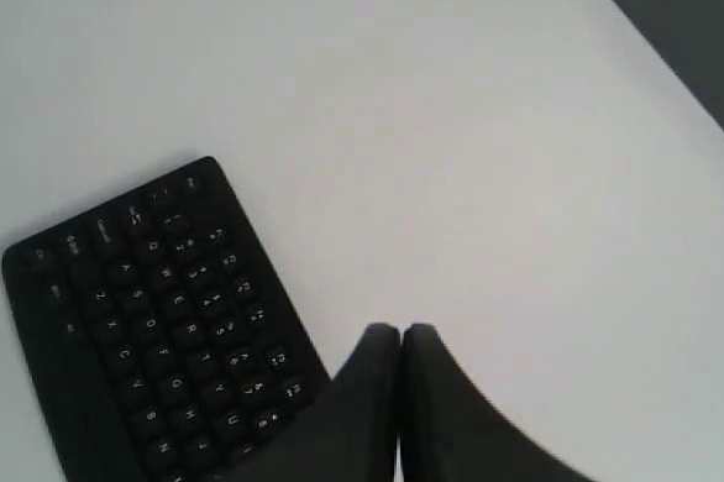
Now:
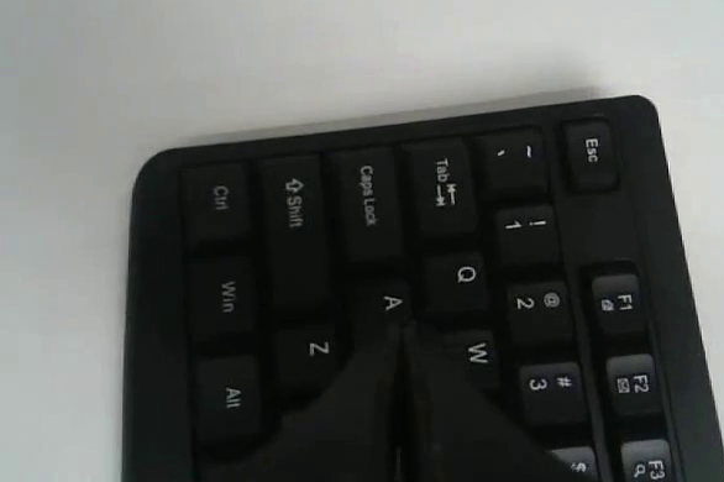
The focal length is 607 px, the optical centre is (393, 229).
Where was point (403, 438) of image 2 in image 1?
on the gripper
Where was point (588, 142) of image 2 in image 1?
[189, 180]
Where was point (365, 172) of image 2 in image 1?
[99, 222]
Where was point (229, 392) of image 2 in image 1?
[67, 326]
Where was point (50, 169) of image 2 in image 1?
out of view
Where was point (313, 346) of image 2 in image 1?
[97, 296]
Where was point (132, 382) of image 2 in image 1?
[25, 341]
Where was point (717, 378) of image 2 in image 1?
[281, 252]
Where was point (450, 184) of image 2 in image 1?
[137, 214]
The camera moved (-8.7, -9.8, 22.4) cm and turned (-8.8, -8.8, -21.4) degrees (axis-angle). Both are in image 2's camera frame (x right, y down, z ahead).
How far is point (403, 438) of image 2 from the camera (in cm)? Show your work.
Same point in image 1: it moves with the camera, so can't triangulate
Depth by eye ≈ 10.3 cm
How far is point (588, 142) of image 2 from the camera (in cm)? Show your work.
Same point in image 1: (189, 180)
Lens distortion: small
With the camera's turn undone = (189, 180) rotated by (8.8, 8.8, 21.4) degrees = (330, 35)
Shift in x = 330 − 588 = -258 px
Pixels from centre = 330 − 393 = -63 px
Depth = (focal length × move right − pixels from centre × move ahead) / shift = (607 × (-8.7) − (-63) × 22.4) / (-258) = (-5280.9 − (-1411.2)) / (-258) = -3869.7 / (-258) = 15.0 cm
